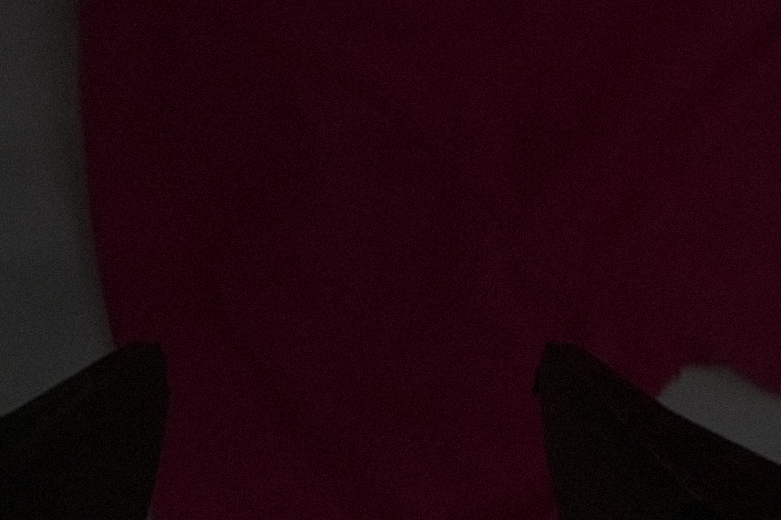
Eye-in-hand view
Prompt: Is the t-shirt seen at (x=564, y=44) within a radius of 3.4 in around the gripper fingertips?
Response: No.

